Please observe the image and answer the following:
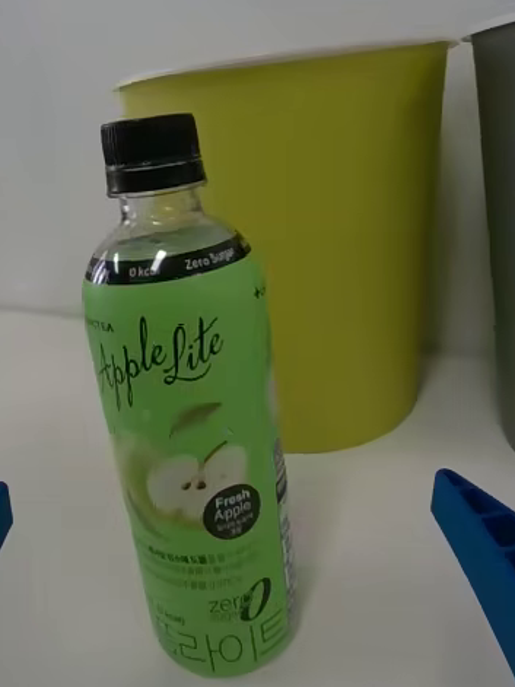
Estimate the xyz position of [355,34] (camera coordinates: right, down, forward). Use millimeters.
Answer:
(70, -222, 406)

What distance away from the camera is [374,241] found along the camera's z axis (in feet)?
1.034

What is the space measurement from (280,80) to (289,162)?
3.9 cm

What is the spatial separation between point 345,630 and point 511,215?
20.5 centimetres

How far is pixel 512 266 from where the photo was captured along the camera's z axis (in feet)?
0.963

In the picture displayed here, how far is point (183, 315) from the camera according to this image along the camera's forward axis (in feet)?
0.543

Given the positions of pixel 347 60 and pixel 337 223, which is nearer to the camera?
pixel 347 60

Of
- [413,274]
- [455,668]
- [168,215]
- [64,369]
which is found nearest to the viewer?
[168,215]

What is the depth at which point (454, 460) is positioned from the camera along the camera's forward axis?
34.5 cm

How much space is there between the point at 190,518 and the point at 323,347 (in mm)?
167

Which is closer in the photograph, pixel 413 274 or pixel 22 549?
pixel 22 549

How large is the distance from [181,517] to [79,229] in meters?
0.495

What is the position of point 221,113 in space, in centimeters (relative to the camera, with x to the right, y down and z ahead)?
(-1.8, -11.5, 28.1)

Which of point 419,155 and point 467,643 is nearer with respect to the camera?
point 467,643

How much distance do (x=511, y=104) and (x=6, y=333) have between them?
578mm

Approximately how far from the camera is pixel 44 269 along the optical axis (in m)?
0.674

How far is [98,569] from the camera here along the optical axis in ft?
0.939

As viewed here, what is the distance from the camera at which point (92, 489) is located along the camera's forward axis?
351 mm

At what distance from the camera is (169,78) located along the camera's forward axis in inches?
11.10

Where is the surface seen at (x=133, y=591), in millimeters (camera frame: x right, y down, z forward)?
(-59, 118, 271)

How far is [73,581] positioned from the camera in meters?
0.280

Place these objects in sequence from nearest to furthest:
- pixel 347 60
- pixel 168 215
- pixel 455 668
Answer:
pixel 168 215 < pixel 455 668 < pixel 347 60

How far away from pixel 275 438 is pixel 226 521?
0.106ft
